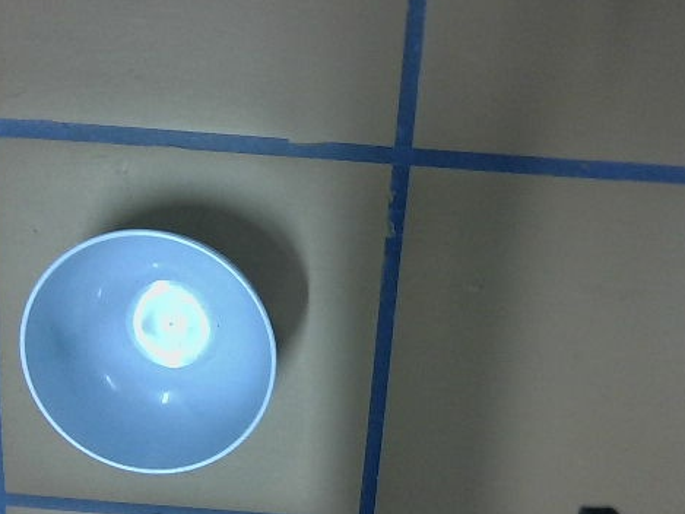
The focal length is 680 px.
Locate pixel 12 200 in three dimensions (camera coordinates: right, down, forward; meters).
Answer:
(-0.192, -0.033, 0.388)

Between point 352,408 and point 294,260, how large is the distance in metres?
0.101

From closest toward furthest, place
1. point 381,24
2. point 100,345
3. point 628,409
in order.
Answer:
point 381,24, point 100,345, point 628,409

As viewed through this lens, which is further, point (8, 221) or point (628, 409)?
point (628, 409)

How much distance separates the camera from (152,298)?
0.398 m

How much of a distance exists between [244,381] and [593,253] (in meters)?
0.216

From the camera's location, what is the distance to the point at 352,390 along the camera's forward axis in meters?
0.419

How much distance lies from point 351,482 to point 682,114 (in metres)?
0.292

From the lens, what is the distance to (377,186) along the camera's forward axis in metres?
0.390

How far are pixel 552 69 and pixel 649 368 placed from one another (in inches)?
7.45

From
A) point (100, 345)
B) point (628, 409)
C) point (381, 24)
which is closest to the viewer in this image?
point (381, 24)

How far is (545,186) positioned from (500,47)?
81mm

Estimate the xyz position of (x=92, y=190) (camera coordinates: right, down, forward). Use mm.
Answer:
(-145, -38, 388)

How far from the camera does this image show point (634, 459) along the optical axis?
432 millimetres

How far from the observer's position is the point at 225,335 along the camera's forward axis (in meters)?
0.399

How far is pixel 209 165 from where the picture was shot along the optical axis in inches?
15.20

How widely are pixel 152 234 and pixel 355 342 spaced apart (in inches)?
5.56

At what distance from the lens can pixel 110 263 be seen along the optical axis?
37.0cm

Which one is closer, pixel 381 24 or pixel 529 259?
pixel 381 24

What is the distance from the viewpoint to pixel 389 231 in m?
0.396

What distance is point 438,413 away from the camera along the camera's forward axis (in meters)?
0.423

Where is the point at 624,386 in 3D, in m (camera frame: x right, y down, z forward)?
(0.173, 0.080, 0.421)
